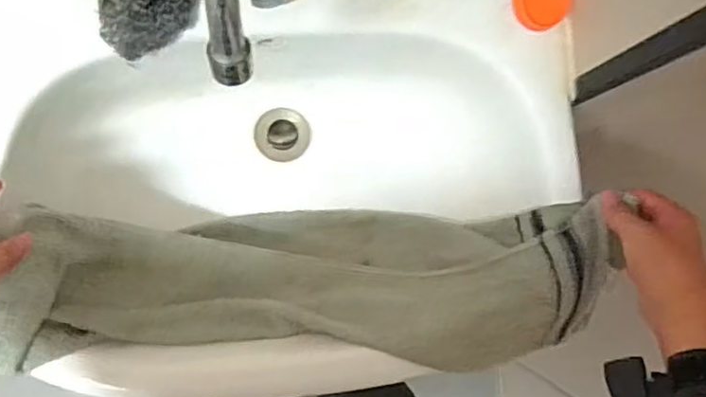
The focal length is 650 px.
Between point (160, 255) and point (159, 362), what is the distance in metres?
0.104

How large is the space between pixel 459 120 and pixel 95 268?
378 millimetres

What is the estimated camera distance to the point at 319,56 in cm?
69.7

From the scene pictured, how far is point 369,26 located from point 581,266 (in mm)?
297

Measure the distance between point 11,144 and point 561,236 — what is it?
19.86 inches

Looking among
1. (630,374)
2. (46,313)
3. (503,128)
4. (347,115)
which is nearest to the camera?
(630,374)

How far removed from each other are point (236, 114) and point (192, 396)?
30.5cm

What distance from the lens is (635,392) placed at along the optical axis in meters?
0.468

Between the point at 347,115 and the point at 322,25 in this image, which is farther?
the point at 347,115

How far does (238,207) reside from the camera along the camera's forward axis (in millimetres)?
738

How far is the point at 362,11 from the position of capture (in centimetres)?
60.3

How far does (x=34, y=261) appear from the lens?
554 millimetres

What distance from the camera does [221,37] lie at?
332 mm

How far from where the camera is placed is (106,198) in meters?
0.673

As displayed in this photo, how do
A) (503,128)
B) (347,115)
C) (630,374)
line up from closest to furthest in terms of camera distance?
(630,374) → (503,128) → (347,115)

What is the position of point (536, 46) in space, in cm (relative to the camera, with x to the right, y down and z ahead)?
(16.9, -14.0, 59.5)

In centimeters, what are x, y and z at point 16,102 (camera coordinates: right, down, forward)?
(-30.6, -8.7, 58.5)

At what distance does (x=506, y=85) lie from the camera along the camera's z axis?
60.8 cm

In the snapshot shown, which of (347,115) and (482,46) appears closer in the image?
(482,46)

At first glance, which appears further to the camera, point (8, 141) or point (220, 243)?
point (220, 243)

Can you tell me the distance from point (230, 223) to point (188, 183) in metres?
0.067

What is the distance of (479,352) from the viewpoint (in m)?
0.563

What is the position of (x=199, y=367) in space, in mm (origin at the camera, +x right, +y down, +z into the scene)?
(-141, 155, 596)
